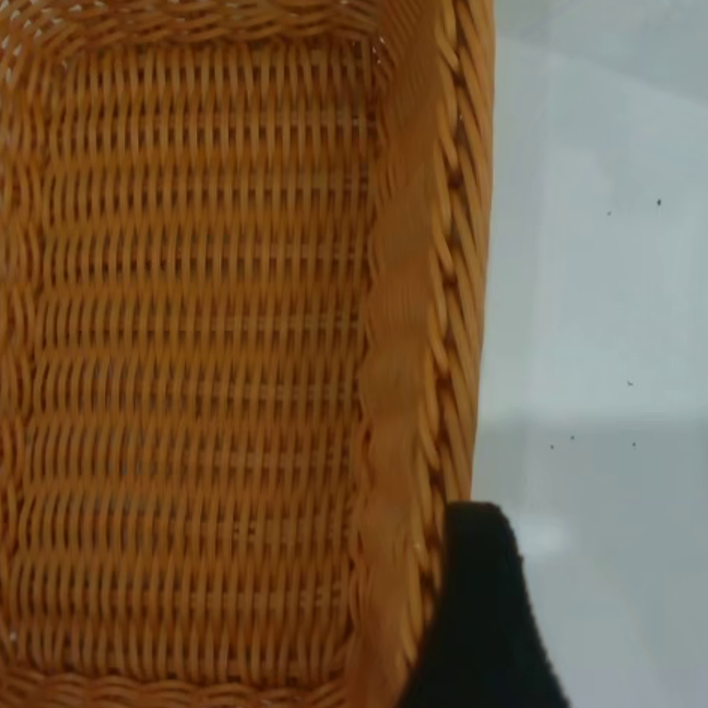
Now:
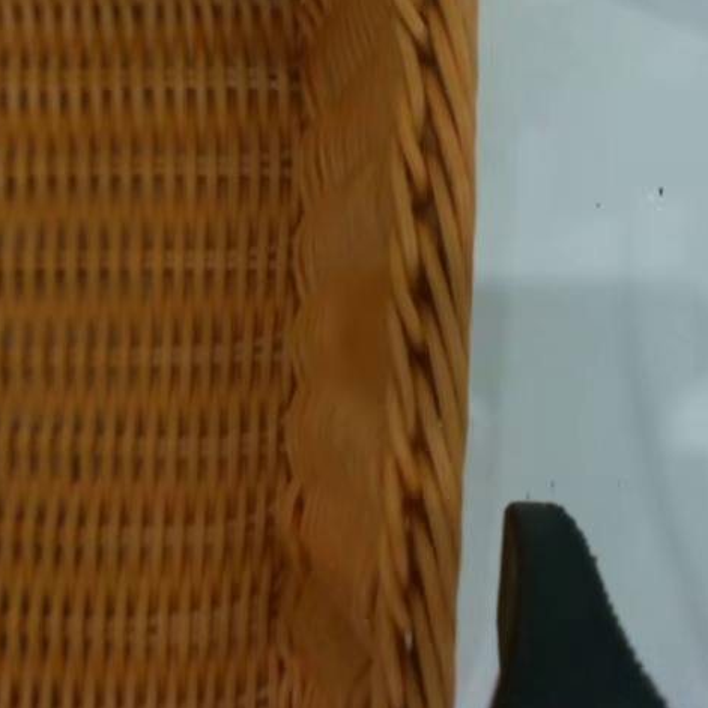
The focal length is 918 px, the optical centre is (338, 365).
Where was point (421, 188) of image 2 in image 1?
[454, 169]
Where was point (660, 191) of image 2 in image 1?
[654, 200]
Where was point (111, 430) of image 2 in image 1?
[226, 379]
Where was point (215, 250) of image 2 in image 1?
[308, 244]
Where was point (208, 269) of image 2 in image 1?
[302, 259]
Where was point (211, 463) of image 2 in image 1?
[300, 405]
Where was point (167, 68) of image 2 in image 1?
[277, 112]
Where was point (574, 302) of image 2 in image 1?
[587, 286]
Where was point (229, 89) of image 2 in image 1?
[322, 126]
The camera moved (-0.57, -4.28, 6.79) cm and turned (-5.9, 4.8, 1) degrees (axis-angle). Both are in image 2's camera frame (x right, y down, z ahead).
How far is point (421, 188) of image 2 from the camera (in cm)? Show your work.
Match in image 1: (454, 169)
Lens distortion: small
With the camera's turn undone = (454, 169) rotated by (5.9, -4.8, -1) degrees = (374, 68)
Disparity in y = 68 - 188 = -120 px
Pixels from centre = 68 - 365 = -297 px
Depth = (focal length * move down - pixels from centre * move ahead) / disparity = (918 * (-4.28) - (-297) * 6.79) / (-120) = (-3929.04 - (-2016.63)) / (-120) = -1912.41 / (-120) = 15.9 cm
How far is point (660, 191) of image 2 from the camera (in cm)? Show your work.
Match in image 1: (654, 200)
Lens distortion: small
With the camera's turn undone = (654, 200) rotated by (5.9, -4.8, -1) degrees = (573, 101)
Disparity in y = 101 - 191 = -90 px
Pixels from centre = 101 - 365 = -264 px
Depth = (focal length * move down - pixels from centre * move ahead) / disparity = (918 * (-4.28) - (-264) * 6.79) / (-90) = (-3929.04 - (-1792.56)) / (-90) = -2136.48 / (-90) = 23.7 cm
